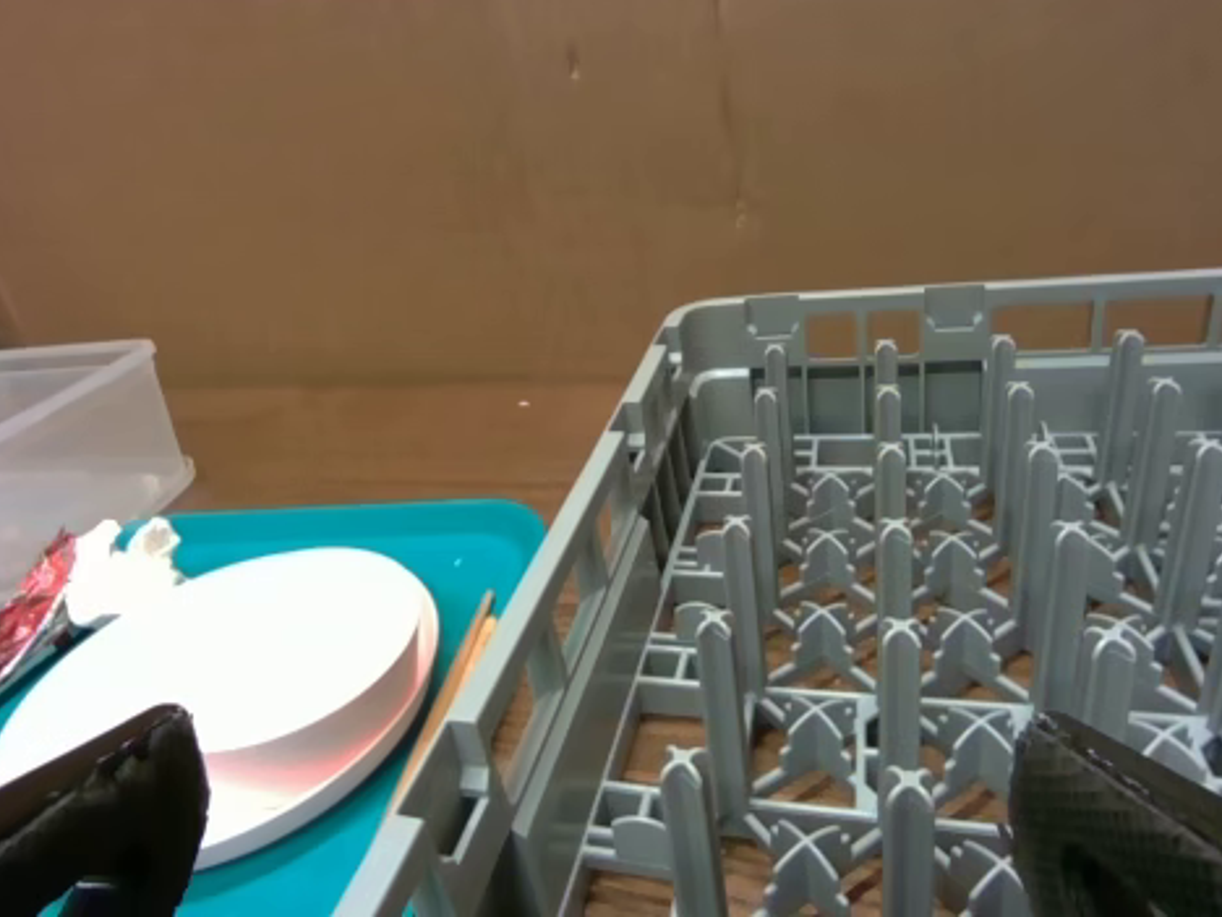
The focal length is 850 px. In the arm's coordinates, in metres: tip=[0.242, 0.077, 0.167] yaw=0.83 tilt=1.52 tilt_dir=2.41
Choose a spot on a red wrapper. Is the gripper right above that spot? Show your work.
Red wrapper: pixel (3, 646)
Where the gripper would land: below the image
Error right in the image ~ -0.326 m
Error up in the image ~ 0.252 m
Image right, in the arm's axes = (cos(yaw), sin(yaw)) = (cos(0.83), sin(0.83)) = (0.675, 0.738)
Image up, in the arm's axes = (-sin(yaw), cos(yaw)) = (-0.738, 0.675)
Move = error right * image right + error up * image up = -0.326 * (0.675, 0.738) + 0.252 * (-0.738, 0.675) = (-0.406, -0.070) m
Target = tip + move = (0.242, 0.077) + (-0.406, -0.070) = (-0.164, 0.007) m
Length of the move = sqrt((-0.406)**2 + (-0.070)**2) = 0.412 m
Lined up (within 0.02 m)? 0.412 >= 0.02, so no
